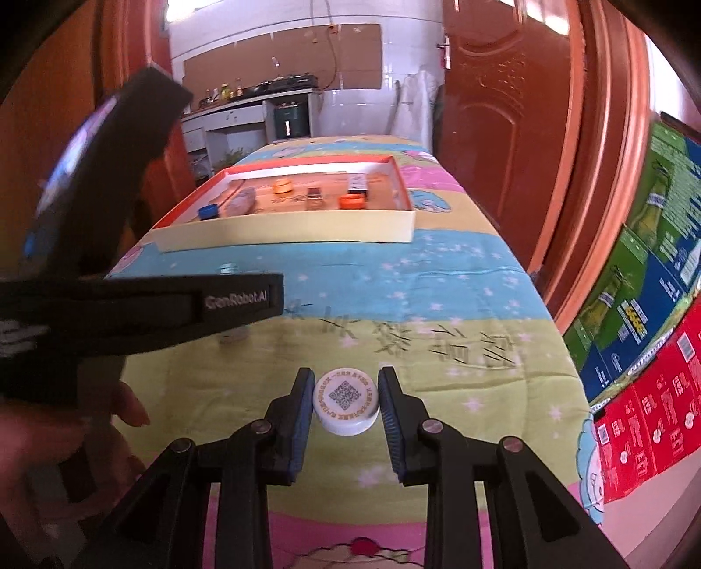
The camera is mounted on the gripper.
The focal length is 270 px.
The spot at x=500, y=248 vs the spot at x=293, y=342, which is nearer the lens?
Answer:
the spot at x=293, y=342
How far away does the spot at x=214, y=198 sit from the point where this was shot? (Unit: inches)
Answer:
14.9 inches
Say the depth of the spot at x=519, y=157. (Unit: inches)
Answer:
21.5 inches
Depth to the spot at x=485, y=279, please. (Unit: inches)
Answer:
8.2 inches
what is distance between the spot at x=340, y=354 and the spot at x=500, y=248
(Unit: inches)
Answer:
8.0 inches
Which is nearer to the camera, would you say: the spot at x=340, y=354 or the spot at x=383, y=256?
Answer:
the spot at x=340, y=354
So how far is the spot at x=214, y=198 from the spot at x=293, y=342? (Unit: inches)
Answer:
13.5 inches
